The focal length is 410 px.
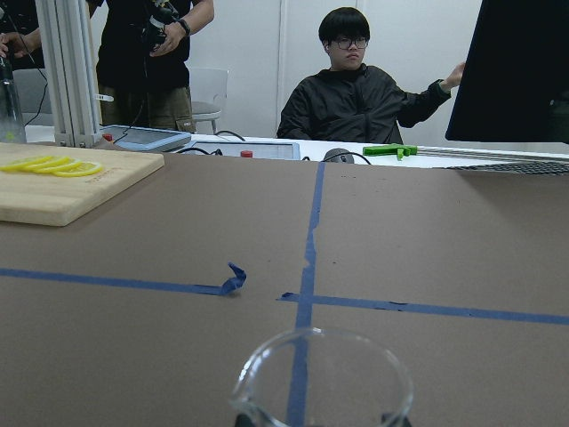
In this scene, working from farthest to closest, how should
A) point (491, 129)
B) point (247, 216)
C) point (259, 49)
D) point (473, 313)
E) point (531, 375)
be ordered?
1. point (259, 49)
2. point (491, 129)
3. point (247, 216)
4. point (473, 313)
5. point (531, 375)

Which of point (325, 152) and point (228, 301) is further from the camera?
point (325, 152)

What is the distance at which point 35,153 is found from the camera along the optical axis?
583 mm

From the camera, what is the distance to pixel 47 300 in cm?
28.1

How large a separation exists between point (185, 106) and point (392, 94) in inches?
34.76

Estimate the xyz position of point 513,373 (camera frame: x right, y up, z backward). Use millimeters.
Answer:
(129, -91, -232)

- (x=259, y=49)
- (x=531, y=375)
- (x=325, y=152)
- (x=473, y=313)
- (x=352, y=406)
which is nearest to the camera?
(x=352, y=406)

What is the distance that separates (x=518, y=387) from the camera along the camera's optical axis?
222 mm

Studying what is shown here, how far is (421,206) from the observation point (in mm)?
487

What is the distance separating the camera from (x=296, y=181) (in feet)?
1.851

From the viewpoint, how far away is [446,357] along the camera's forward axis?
0.243m

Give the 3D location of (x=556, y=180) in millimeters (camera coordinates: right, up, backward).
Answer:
(402, 47, -608)

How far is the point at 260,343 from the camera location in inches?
9.78

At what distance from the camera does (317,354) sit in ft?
0.776

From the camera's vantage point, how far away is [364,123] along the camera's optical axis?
166.5 centimetres

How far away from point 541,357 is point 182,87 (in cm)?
169.0

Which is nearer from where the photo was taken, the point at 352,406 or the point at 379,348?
the point at 352,406

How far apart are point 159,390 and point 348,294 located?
14.6cm

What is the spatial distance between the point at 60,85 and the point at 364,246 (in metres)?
0.542

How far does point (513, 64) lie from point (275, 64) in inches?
76.99

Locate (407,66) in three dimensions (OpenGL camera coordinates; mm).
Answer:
(712, 850, -2397)

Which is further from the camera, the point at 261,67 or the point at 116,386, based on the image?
the point at 261,67

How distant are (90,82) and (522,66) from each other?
0.681m
